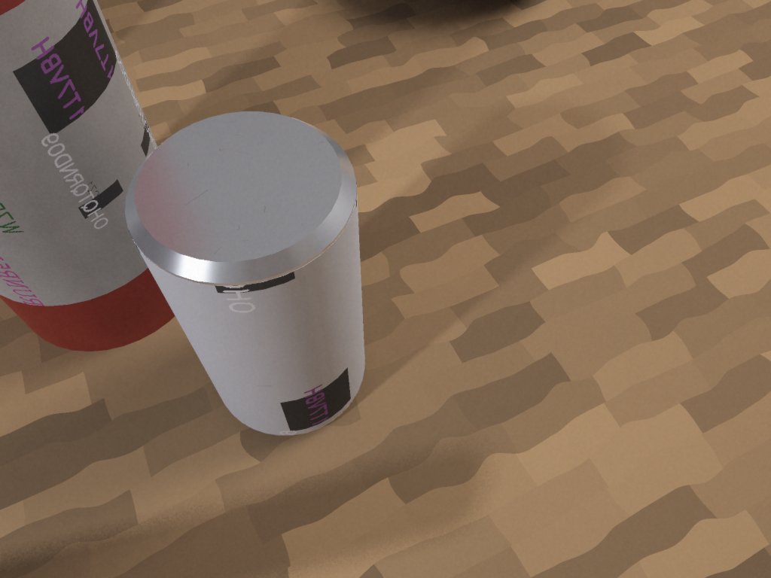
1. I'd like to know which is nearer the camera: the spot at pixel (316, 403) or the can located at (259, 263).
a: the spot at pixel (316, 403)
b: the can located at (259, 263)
b
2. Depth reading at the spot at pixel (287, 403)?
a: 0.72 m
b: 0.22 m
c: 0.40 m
b
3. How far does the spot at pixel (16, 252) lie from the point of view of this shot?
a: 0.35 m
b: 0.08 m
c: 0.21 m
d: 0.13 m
c
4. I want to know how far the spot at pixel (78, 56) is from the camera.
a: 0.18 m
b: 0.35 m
a
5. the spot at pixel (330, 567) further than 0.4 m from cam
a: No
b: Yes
a
